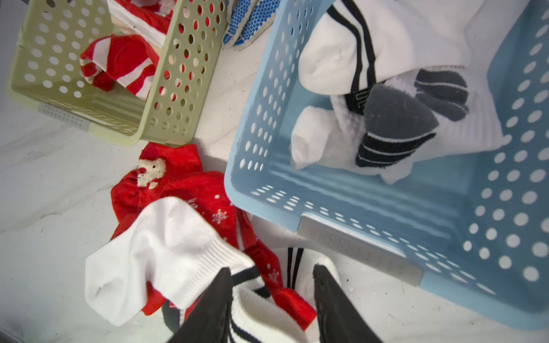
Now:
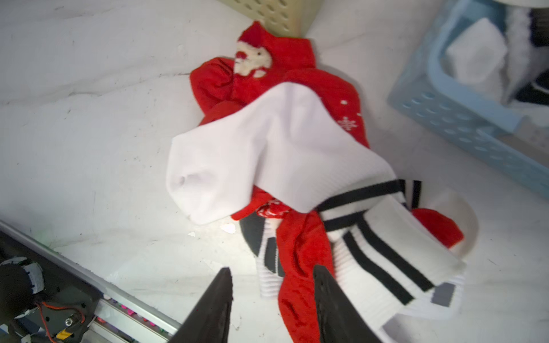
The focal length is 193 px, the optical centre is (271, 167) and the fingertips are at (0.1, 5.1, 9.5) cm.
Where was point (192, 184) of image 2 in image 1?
[106, 292]
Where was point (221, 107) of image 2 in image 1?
[124, 221]
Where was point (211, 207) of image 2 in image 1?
[122, 311]
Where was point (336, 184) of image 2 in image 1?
[205, 279]
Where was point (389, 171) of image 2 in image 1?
[244, 261]
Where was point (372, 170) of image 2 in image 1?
[231, 262]
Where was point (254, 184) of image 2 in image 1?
[149, 286]
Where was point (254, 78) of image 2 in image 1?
[149, 189]
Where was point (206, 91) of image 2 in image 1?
[122, 203]
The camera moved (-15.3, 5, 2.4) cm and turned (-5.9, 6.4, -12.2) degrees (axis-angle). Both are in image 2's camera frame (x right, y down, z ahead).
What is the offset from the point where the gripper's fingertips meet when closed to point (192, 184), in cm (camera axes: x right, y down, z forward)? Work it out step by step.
Match in image 1: (106, 292)
Lens distortion: small
With the camera's turn undone = (106, 292) rotated by (5.9, -6.4, 12.2) degrees = (52, 237)
Parallax in x = 52 − 192 = -140 px
Pixels from centre = 52 − 271 = -219 px
Depth = (focal length × move right − pixels from centre × move ahead) / parallax = (193 × (-15.3) − (-219) × 2.4) / (-140) = (-2952.9 − (-525.6)) / (-140) = -2427.3 / (-140) = 17.3 cm
Right of the camera = (x − centre x) × depth / focal length = (192 − 271) × 17.3 / 193 = -7.1 cm
Down from the camera = (y − centre y) × depth / focal length = (184 − 167) × 17.3 / 193 = 1.5 cm
From the fingertips = (right, down, depth) − fingertips = (-7.1, 1.5, 17.3) − (0.1, 5.1, 9.5) = (-7.2, -3.6, 7.8) cm
Between the fingers? no
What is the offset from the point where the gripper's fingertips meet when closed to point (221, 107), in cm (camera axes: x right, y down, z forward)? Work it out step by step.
Match in image 1: (124, 221)
Lens distortion: small
With the camera's turn undone = (124, 221) rotated by (5.9, -6.4, 12.2) degrees = (83, 168)
Parallax in x = 83 − 221 = -138 px
Pixels from centre = 83 − 271 = -188 px
Depth = (focal length × move right − pixels from centre × move ahead) / parallax = (193 × (-15.3) − (-188) × 2.4) / (-138) = (-2952.9 − (-451.2)) / (-138) = -2501.7 / (-138) = 18.1 cm
Right of the camera ≈ -4.7 cm
Down from the camera ≈ -5.2 cm
From the fingertips = (right, down, depth) − fingertips = (-4.7, -5.2, 18.1) − (0.1, 5.1, 9.5) = (-4.8, -10.3, 8.6) cm
Between the fingers? no
